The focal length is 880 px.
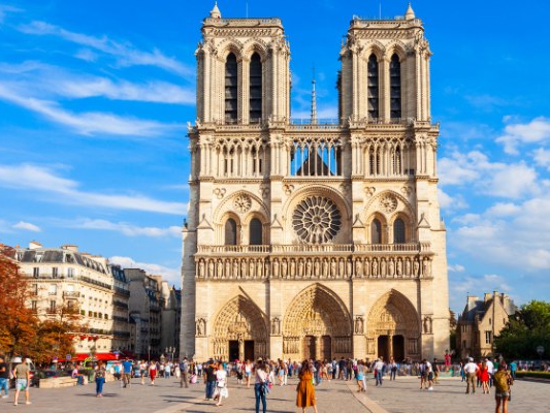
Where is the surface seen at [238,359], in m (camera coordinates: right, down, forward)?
(-2.31, 9.85, 56.50)

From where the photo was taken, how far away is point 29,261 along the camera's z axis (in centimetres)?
6060

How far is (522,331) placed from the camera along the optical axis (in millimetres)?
65765

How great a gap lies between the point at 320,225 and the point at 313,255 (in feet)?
10.1

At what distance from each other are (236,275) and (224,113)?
11438 mm

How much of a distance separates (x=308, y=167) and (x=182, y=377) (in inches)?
988

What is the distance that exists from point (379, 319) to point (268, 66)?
61.4 ft

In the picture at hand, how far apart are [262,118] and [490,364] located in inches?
1142

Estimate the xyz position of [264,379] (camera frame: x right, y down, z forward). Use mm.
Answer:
(-249, 4201, 21336)

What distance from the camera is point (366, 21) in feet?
200

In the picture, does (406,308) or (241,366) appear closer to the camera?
(241,366)

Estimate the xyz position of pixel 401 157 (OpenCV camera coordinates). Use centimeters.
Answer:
(854, -330, 5865)

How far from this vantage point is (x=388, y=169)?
192 feet

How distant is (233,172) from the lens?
193 feet

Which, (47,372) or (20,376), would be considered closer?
(20,376)

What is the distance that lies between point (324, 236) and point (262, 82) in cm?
1161

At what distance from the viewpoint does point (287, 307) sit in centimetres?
5634

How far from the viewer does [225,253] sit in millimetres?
56856

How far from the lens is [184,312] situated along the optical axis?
58.1m

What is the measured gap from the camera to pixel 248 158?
193ft

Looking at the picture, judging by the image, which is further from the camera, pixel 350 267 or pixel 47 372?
pixel 350 267

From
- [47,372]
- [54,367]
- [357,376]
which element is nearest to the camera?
[357,376]

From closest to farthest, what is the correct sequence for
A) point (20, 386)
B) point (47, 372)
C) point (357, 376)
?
point (20, 386)
point (357, 376)
point (47, 372)
